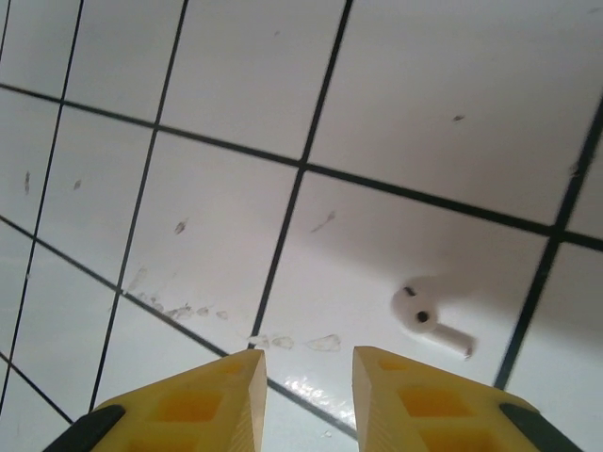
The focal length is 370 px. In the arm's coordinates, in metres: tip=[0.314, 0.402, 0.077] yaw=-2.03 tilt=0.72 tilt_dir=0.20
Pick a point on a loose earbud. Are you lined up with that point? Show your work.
Loose earbud: at (424, 315)
Spot straight below the gripper: (383, 327)
Error right in the image ≈ 0.015 m
Error up in the image ≈ 0.005 m
Image right, in the arm's axes = (cos(yaw), sin(yaw)) = (cos(-2.03), sin(-2.03)) = (-0.443, -0.896)
Image up, in the arm's axes = (-sin(yaw), cos(yaw)) = (0.896, -0.443)
Move = error right × image right + error up × image up = 0.015 × (-0.443, -0.896) + 0.005 × (0.896, -0.443) = (-0.002, -0.016) m
Target = tip + move = (0.314, 0.402) + (-0.002, -0.016) = (0.312, 0.386) m
Distance to move = √((-0.002)² + (-0.016)²) = 0.016 m
Lined up (within 0.02 m)? 0.016 < 0.02, so yes
